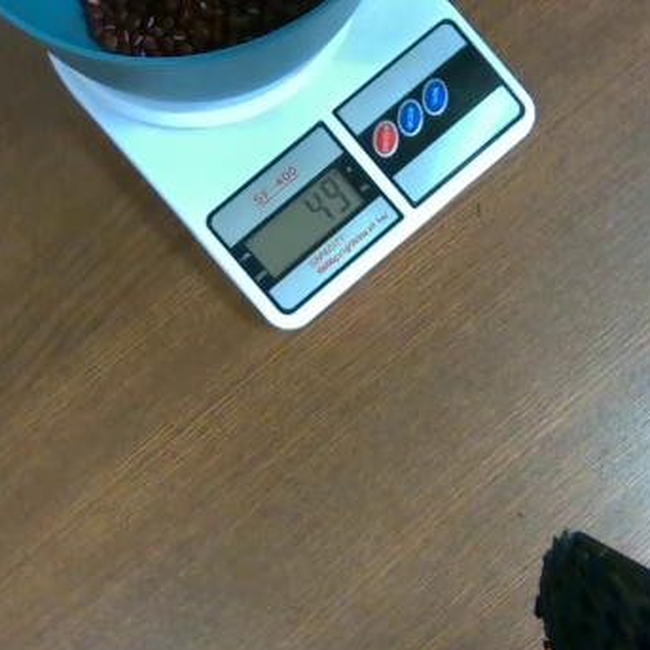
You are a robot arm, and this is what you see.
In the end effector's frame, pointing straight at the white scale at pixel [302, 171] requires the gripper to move up.
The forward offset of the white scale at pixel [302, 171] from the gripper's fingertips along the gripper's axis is 20 centimeters.
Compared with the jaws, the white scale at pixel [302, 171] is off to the right.
